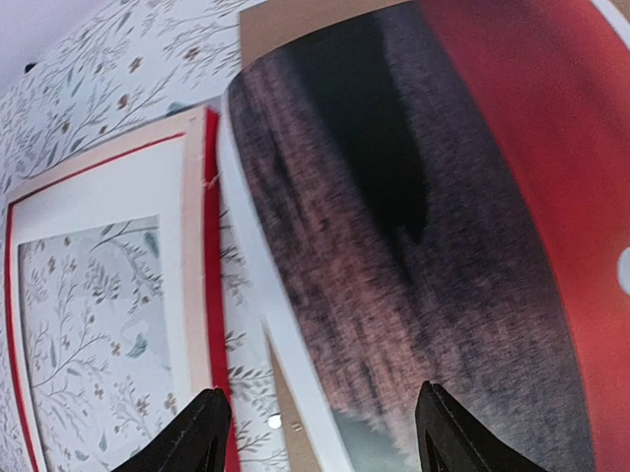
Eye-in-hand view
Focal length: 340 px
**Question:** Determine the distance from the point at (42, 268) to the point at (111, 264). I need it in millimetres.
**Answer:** 131 millimetres

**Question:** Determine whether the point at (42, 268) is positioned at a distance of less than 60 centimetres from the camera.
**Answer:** yes

